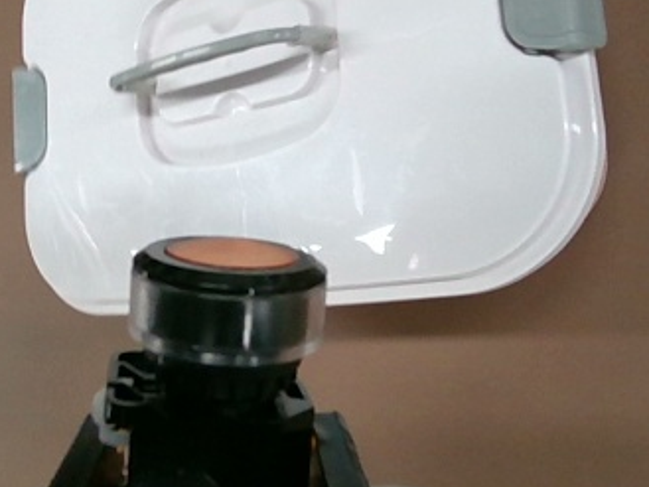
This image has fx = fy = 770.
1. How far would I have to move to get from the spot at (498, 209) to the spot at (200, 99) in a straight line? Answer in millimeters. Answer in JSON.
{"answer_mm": 161}
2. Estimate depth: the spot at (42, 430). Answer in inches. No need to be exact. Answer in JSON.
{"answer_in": 26}
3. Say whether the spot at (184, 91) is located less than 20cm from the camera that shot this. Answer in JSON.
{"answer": false}
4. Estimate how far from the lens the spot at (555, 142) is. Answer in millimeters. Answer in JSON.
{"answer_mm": 286}
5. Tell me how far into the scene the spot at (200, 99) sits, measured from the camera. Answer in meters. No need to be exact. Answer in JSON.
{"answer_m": 0.38}
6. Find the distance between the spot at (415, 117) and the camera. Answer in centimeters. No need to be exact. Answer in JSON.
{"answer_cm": 32}
